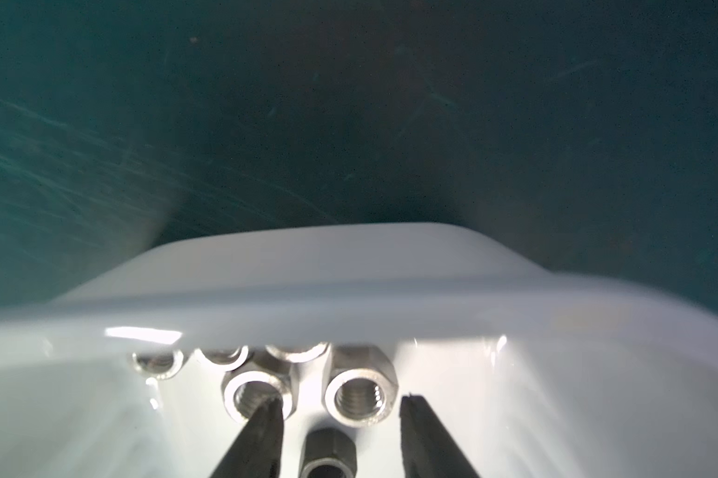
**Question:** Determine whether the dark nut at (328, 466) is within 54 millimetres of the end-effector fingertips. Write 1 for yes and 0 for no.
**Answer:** 1

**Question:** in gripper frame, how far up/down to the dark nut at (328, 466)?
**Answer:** down 29 millimetres

